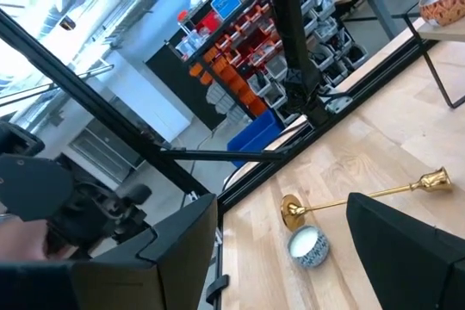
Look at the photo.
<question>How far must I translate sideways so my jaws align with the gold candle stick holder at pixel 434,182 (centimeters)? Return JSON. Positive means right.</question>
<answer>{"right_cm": 21.7}</answer>
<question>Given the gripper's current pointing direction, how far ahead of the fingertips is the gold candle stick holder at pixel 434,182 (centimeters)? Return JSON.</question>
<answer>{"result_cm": 22.1}</answer>
